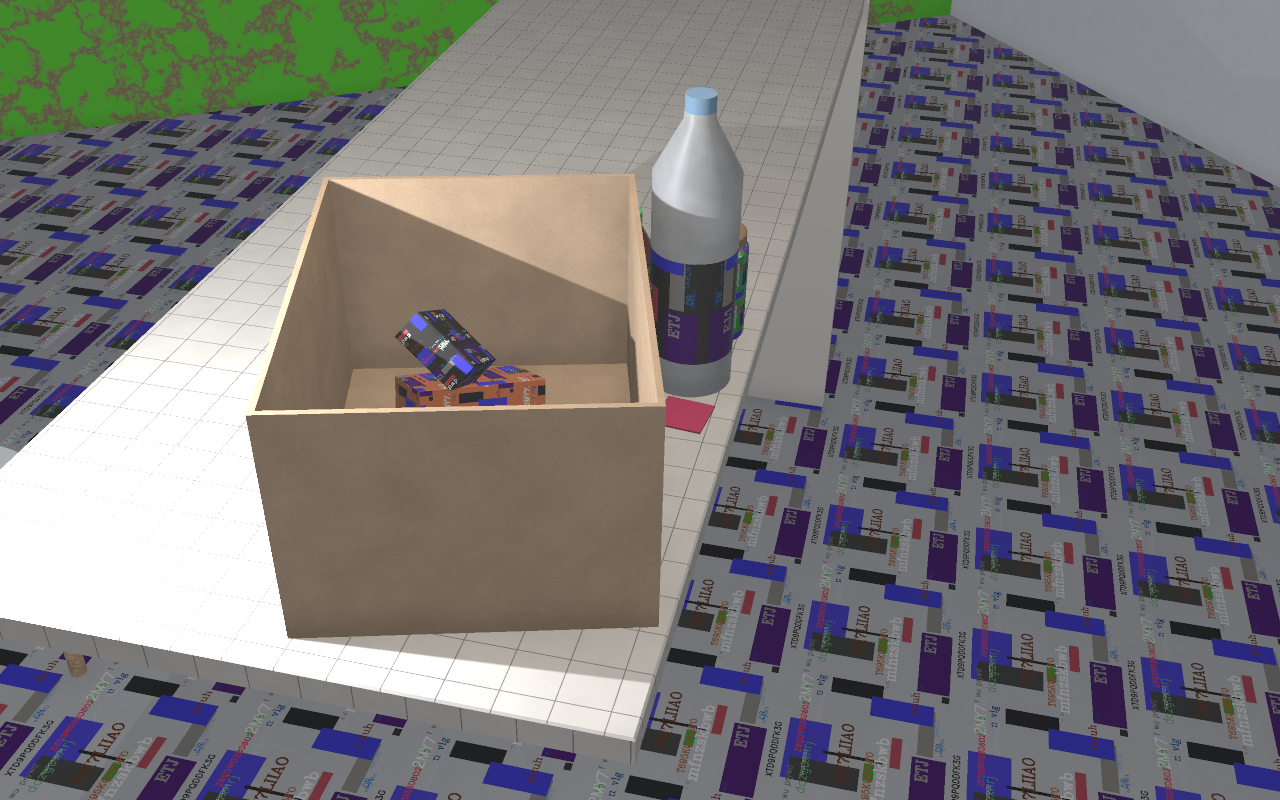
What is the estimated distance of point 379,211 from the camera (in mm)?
1273

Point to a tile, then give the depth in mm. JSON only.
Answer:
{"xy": [687, 414], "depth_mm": 1315}

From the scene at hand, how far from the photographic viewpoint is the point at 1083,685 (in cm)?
228.6

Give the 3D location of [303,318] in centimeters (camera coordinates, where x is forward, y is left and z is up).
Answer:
(111.4, 28.8, 7.0)

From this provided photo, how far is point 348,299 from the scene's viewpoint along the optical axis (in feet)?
4.35

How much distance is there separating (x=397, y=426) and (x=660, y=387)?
19.4 centimetres

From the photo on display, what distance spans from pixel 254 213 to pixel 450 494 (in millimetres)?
3004

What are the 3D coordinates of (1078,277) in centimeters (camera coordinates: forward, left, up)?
(351.5, -118.5, 33.1)

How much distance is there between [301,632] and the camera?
41.20 inches

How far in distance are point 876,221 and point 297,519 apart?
301.0cm

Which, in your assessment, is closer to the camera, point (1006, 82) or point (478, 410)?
point (478, 410)

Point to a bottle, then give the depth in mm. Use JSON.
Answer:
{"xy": [695, 250], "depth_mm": 1248}

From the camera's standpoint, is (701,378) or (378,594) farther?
(701,378)

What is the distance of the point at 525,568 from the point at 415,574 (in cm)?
8.6

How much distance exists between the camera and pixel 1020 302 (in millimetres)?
3398

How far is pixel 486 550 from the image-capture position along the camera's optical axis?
3.313 feet

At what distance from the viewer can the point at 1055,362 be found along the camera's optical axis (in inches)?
124.37

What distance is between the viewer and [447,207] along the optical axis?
1.27 m

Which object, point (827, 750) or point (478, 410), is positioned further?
point (827, 750)
